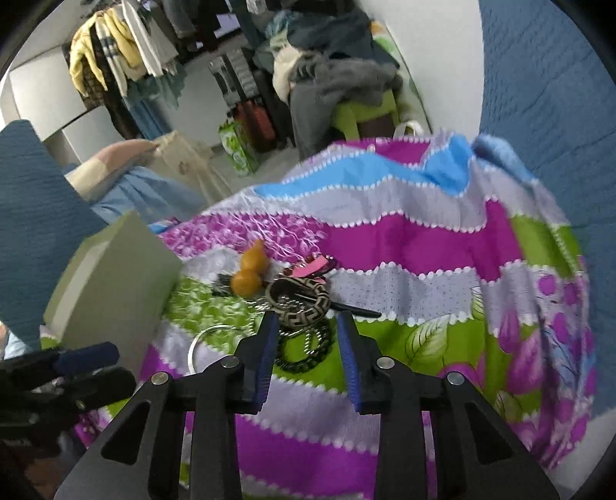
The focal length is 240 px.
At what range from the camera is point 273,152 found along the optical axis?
5.229 ft

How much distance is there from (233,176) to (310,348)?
156.1 centimetres

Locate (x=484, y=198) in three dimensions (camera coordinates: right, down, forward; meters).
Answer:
(0.165, -0.054, 0.169)

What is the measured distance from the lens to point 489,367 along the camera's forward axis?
11.2cm

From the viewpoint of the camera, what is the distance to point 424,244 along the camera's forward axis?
0.680 feet

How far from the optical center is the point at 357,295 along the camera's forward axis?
19.5cm

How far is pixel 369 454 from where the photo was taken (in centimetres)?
11.0

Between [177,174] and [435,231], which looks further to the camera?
[177,174]

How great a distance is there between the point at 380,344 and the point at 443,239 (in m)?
0.123

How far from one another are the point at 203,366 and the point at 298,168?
1.020 feet

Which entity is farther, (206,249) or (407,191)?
(206,249)

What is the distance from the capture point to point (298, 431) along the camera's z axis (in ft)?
0.422

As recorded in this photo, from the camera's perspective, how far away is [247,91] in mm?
1257

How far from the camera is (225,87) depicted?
1.219m

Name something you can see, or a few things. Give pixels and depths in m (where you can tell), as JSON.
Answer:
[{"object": "green stool", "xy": [362, 112], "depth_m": 0.542}, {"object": "black bead bracelet", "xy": [304, 350]}, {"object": "patterned bangle", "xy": [300, 298]}, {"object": "blue quilted cushion", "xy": [547, 96]}]

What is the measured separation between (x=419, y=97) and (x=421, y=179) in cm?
59.0

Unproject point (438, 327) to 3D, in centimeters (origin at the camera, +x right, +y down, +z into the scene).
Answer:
(10.1, 5.4, 15.4)

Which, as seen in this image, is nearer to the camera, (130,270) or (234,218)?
(130,270)
